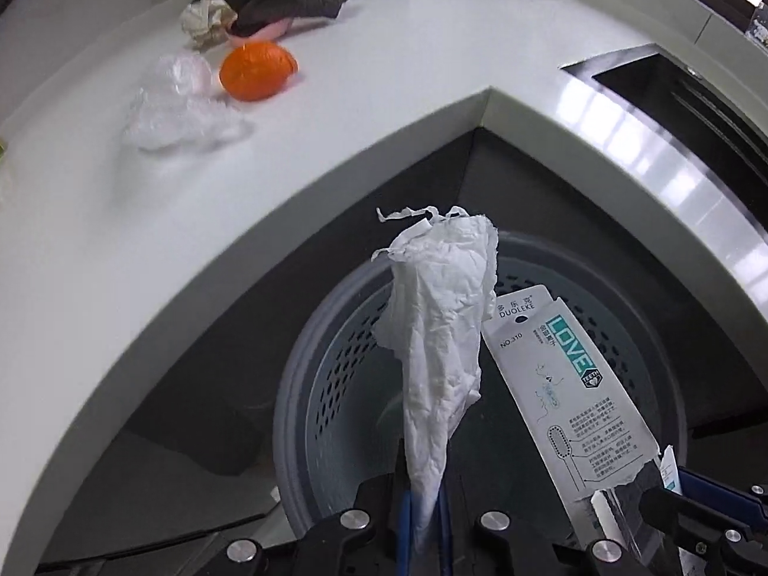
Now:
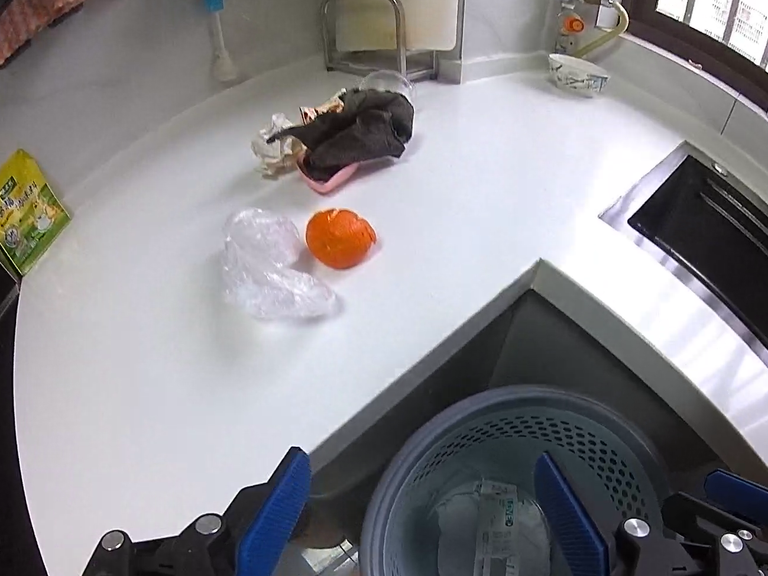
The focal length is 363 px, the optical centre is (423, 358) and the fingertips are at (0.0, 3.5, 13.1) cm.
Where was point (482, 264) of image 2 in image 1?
[421, 87]
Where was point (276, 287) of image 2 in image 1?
[177, 113]
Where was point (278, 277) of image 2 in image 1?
[181, 104]
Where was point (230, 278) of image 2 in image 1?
[133, 117]
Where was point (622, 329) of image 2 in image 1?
[597, 160]
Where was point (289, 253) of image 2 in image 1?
[197, 82]
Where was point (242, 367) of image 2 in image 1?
[134, 204]
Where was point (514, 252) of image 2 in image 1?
[459, 80]
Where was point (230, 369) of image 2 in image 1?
[123, 209]
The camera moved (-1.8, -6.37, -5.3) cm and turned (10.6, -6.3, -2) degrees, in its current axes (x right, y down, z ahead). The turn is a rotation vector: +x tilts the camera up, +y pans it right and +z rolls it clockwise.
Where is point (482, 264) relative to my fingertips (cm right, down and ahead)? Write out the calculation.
Match in image 1: (421, 87)
Lens distortion: too large to triangulate
Estimated depth: about 26.0 cm
Right of the camera: about 4.4 cm
Down from the camera: about -7.0 cm
Offset = (right, down, depth) - fingertips = (4.4, -7.0, 26.0) - (0.0, 3.5, 13.1) = (4.4, -10.5, 12.9) cm
Between the fingers? no
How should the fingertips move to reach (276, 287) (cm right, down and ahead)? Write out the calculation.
Match in image 1: (177, 113)
Lens distortion: too large to triangulate
Estimated depth: about 22.7 cm
Right of the camera: about -9.9 cm
Down from the camera: about -4.8 cm
Offset = (right, down, depth) - fingertips = (-9.9, -4.8, 22.7) - (0.0, 3.5, 13.1) = (-9.9, -8.3, 9.6) cm
Between the fingers? no
